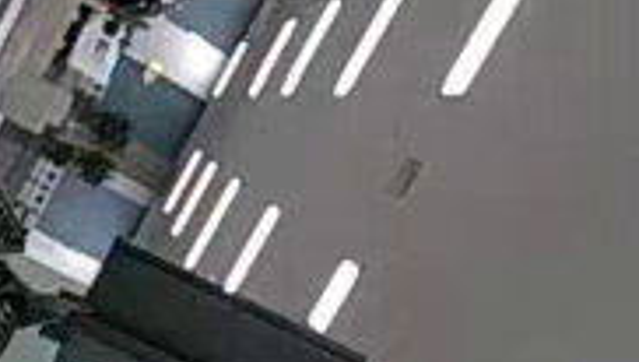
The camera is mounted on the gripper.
How far back from the lens is point (x=616, y=188)?
a) 175cm
b) 461cm
c) 284cm
c
how far away is point (x=15, y=29) from the camera in this shot
a) 1024cm
b) 613cm
b
Who's farther from the camera here, point (x=433, y=258) or point (x=121, y=286)?
a) point (x=433, y=258)
b) point (x=121, y=286)
a
So how far away from us is point (x=517, y=219) in this picture?
a) 97cm
b) 328cm
c) 53cm
d) 179cm
b
